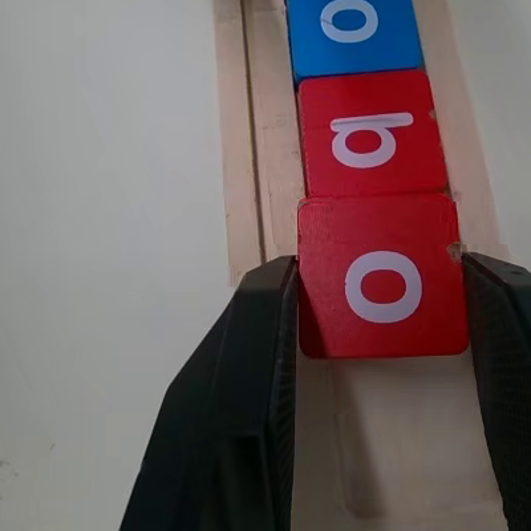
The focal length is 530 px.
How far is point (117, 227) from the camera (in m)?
0.117
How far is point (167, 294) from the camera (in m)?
0.113
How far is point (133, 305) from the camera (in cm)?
11.2
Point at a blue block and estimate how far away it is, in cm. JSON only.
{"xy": [357, 44], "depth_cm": 11.4}
